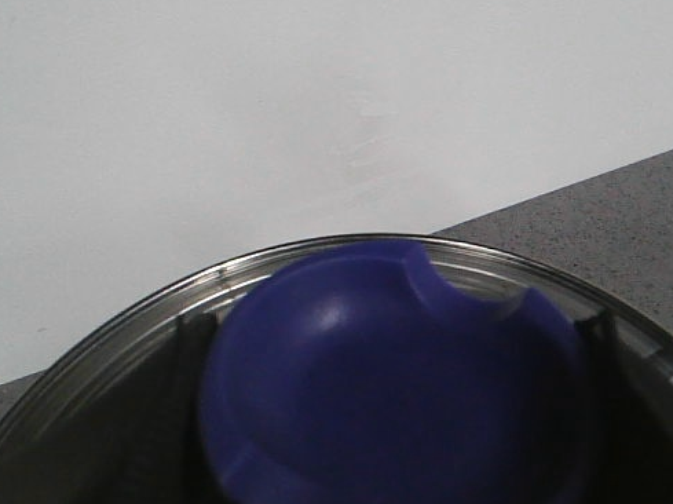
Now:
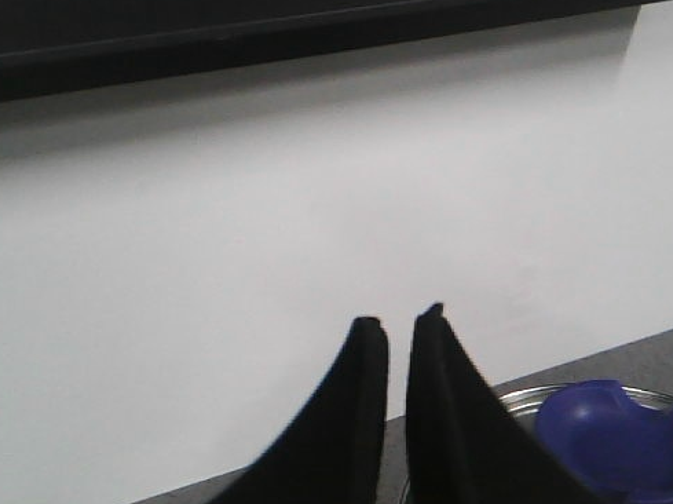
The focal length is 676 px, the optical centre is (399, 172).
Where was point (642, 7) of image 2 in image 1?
out of view
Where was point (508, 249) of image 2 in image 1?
[340, 88]
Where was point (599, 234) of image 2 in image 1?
[465, 70]
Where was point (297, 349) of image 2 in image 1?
[21, 230]
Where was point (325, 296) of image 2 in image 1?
[55, 153]
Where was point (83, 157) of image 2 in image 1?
out of view
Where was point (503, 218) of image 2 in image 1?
[330, 42]
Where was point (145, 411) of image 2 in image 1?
out of view
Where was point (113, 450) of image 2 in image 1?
out of view
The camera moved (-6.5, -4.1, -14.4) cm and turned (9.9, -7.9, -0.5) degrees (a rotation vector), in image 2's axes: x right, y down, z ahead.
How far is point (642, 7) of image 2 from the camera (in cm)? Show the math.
Match in image 1: out of view, so can't triangulate
Depth by eye ≈ 51.4 cm
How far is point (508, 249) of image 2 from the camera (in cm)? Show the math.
Match in image 1: (340, 88)
Lens distortion: small
Without the rotation = (340, 88) rotated by (-9.9, 7.9, 0.5) degrees = (434, 205)
Shift in x = 434 − 508 = -74 px
Pixels from centre = 434 − 399 = 35 px
Depth = (focal length × move right − pixels from centre × move ahead) / shift = (676 × (-6.5) − 35 × (-14.4)) / (-74) = (-4394 − (-504)) / (-74) = -3890 / (-74) = 52.6 cm
